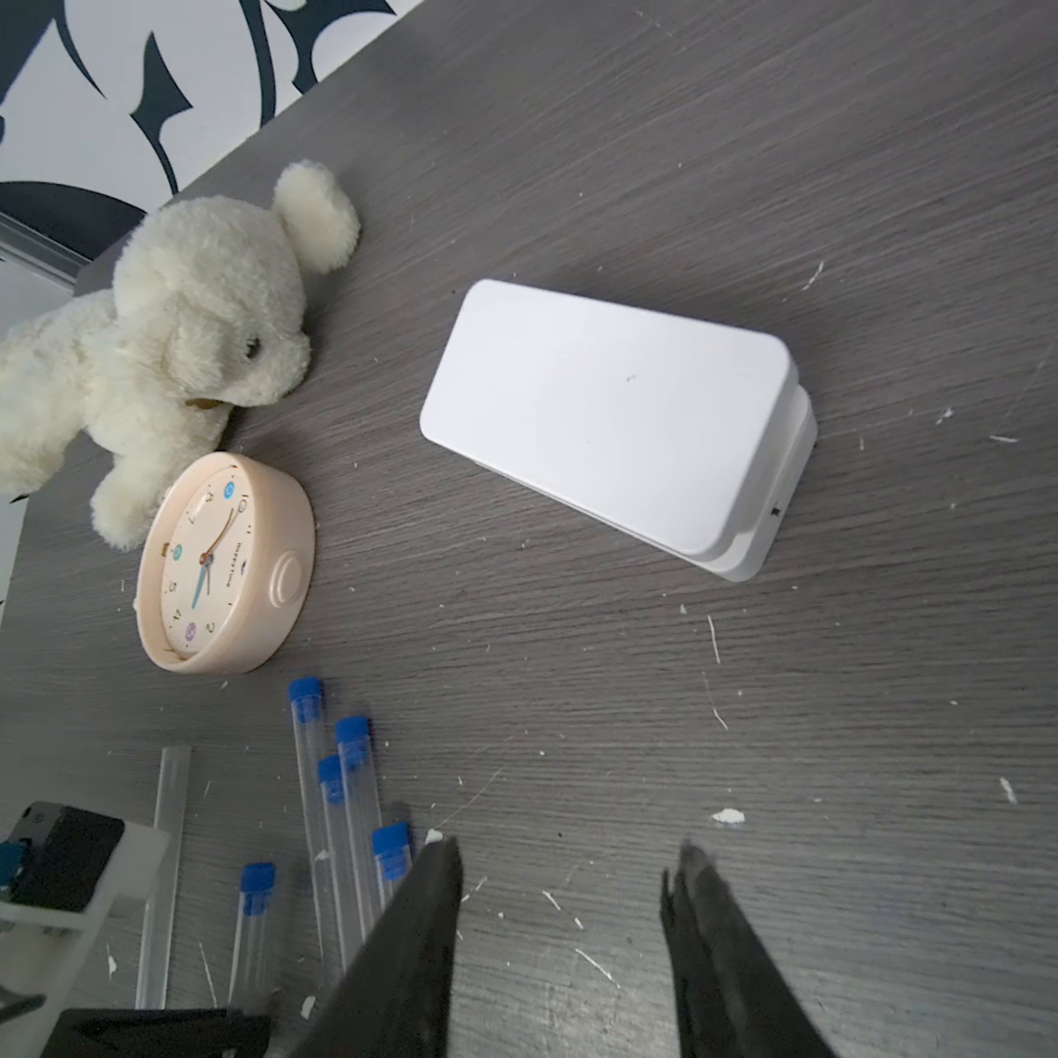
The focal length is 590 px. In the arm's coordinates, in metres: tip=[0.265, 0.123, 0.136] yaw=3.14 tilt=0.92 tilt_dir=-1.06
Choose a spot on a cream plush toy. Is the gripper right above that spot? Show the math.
Cream plush toy: pixel (137, 365)
Going straight down, the gripper lands at: (791, 799)
Error right in the image ≈ -0.285 m
Error up in the image ≈ 0.190 m
Image right, in the arm's axes = (cos(yaw), sin(yaw)) = (cos(3.14), sin(3.14)) = (-1.000, 0.002)
Image up, in the arm's axes = (-sin(yaw), cos(yaw)) = (-0.002, -1.000)
Move = error right × image right + error up × image up = -0.285 × (-1.000, 0.002) + 0.190 × (-0.002, -1.000) = (0.285, -0.191) m
Goal = tip + move = (0.265, 0.123) + (0.285, -0.191) = (0.550, -0.068) m
Length of the move = √(0.285² + (-0.191)²) = 0.343 m
Lined up (within 0.02 m)? 0.343 ≥ 0.02, so no
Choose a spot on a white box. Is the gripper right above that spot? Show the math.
White box: pixel (643, 413)
Going straight down, the gripper lands at: (791, 799)
Error right in the image ≈ -0.020 m
Error up in the image ≈ 0.112 m
Image right, in the arm's axes = (cos(yaw), sin(yaw)) = (cos(3.14), sin(3.14)) = (-1.000, 0.002)
Image up, in the arm's axes = (-sin(yaw), cos(yaw)) = (-0.002, -1.000)
Move = error right × image right + error up × image up = -0.020 × (-1.000, 0.002) + 0.112 × (-0.002, -1.000) = (0.020, -0.112) m
Goal = tip + move = (0.265, 0.123) + (0.020, -0.112) = (0.285, 0.011) m
Length of the move = √(0.020² + (-0.112)²) = 0.114 m
Lined up (within 0.02 m)? 0.114 ≥ 0.02, so no
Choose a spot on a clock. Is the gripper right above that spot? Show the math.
Clock: pixel (232, 538)
Going straight down, the gripper lands at: (791, 799)
Error right in the image ≈ -0.292 m
Error up in the image ≈ 0.119 m
Image right, in the arm's axes = (cos(yaw), sin(yaw)) = (cos(3.14), sin(3.14)) = (-1.000, 0.002)
Image up, in the arm's axes = (-sin(yaw), cos(yaw)) = (-0.002, -1.000)
Move = error right × image right + error up × image up = -0.292 × (-1.000, 0.002) + 0.119 × (-0.002, -1.000) = (0.292, -0.120) m
Goal = tip + move = (0.265, 0.123) + (0.292, -0.120) = (0.557, 0.003) m
Length of the move = √(0.292² + (-0.120)²) = 0.316 m
Lined up (within 0.02 m)? 0.316 ≥ 0.02, so no
